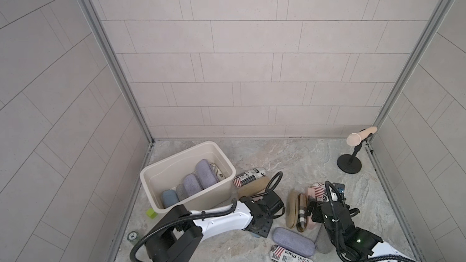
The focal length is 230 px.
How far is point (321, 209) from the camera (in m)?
0.721
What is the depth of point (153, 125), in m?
1.191
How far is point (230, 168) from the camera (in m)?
0.893
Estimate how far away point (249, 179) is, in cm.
101.9
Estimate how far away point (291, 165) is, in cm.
112.2
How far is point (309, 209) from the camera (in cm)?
74.5
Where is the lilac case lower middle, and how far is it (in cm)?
(192, 186), 94.4 cm
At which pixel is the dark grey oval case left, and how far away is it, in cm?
(181, 192), 97.5 cm
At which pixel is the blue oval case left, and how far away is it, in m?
(169, 196), 0.961 m
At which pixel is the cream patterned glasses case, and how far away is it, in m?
(218, 175), 0.991 m
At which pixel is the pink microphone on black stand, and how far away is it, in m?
(351, 164), 1.102 m
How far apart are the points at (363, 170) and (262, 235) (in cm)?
62.4
